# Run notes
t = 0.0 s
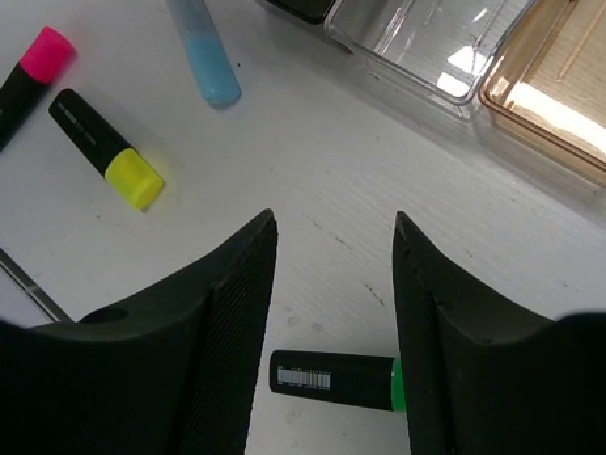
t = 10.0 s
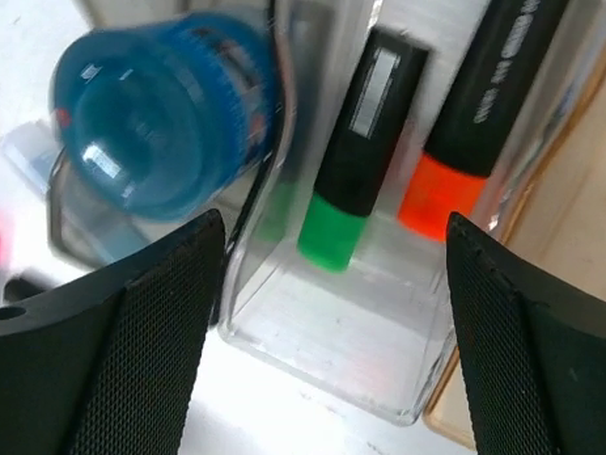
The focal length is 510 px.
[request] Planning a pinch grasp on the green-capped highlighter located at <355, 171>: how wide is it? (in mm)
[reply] 26 mm
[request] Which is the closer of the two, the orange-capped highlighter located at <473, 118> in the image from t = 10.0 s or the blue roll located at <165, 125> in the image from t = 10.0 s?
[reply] the blue roll
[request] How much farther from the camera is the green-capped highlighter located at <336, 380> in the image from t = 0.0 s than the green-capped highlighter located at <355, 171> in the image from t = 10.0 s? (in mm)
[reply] 76 mm
